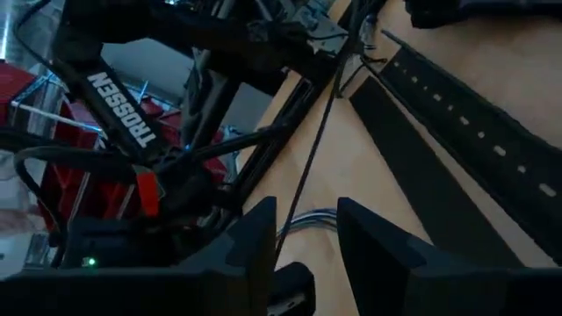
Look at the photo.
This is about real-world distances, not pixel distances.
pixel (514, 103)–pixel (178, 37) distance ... 0.403 metres
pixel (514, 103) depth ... 0.264 metres
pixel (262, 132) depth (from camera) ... 0.586 metres
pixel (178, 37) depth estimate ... 0.390 metres
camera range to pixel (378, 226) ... 0.076 metres
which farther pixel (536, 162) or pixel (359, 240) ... pixel (536, 162)
